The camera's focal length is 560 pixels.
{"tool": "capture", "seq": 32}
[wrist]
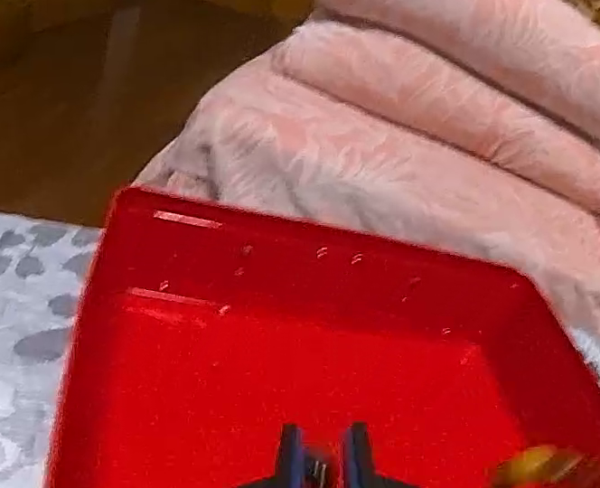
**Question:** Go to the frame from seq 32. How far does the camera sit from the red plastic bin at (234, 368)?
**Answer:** 281 mm

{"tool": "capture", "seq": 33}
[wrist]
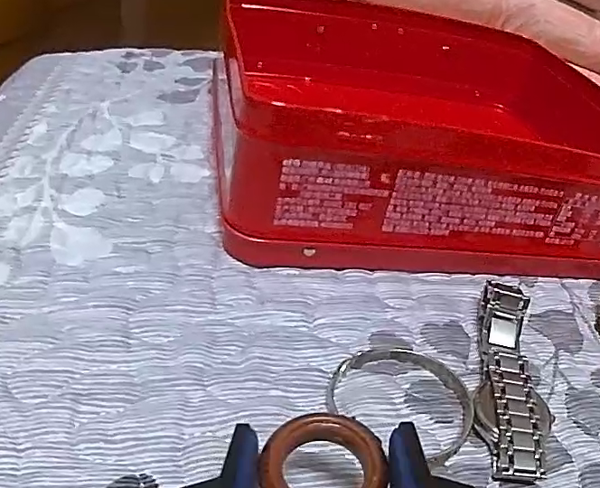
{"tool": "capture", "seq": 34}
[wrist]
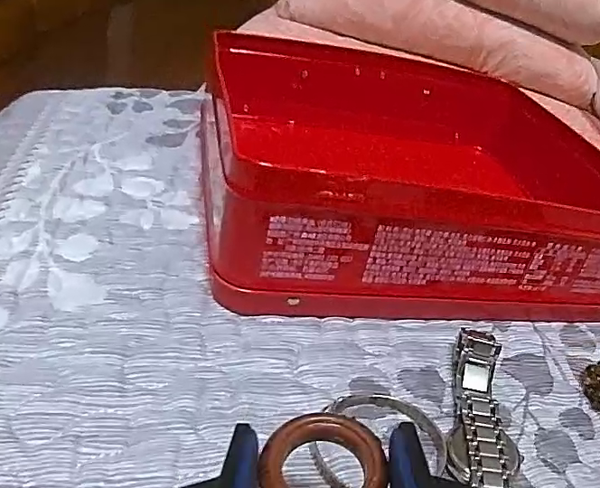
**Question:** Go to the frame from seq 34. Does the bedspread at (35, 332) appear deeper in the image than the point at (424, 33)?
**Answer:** Nope

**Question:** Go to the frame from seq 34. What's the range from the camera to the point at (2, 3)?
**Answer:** 1759 mm

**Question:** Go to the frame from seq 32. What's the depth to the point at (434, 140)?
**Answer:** 877 mm

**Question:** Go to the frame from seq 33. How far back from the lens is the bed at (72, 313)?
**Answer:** 183 mm

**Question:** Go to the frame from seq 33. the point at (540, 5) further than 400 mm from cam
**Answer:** Yep

